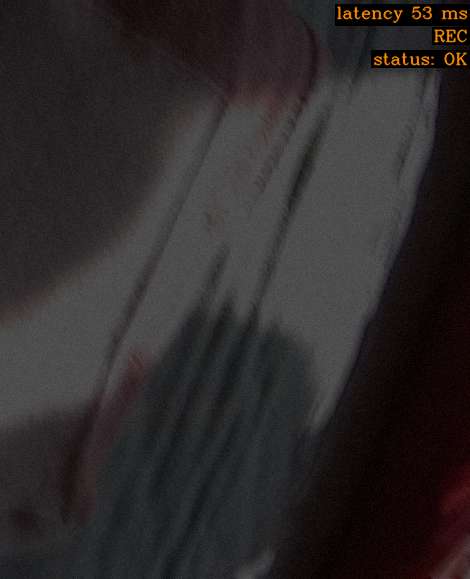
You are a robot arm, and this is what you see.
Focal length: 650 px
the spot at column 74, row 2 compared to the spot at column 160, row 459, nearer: spot at column 74, row 2
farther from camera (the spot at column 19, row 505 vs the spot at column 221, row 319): spot at column 221, row 319
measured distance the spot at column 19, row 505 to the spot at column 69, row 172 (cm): 11.7
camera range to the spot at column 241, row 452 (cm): 43.5
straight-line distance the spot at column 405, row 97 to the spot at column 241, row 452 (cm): 27.4
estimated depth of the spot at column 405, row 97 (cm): 44.8
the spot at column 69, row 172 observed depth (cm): 16.9
